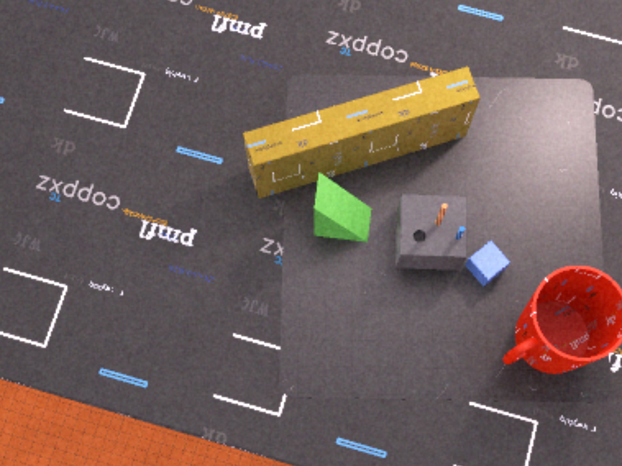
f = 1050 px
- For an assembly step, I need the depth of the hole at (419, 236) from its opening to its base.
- about 0.6 inches
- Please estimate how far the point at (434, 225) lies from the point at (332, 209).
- about 4.5 inches
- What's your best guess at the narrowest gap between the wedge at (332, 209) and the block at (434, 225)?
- about 1.2 inches
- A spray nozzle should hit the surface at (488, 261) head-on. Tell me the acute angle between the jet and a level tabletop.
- about 89°
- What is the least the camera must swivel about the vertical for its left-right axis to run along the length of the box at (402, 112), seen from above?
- about 18°
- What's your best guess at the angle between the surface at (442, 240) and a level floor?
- about 0°
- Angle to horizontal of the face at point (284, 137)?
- about 0°
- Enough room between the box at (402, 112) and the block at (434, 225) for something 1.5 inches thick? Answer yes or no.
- yes
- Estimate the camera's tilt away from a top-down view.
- about 16°
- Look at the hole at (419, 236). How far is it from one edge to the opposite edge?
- about 0.6 inches
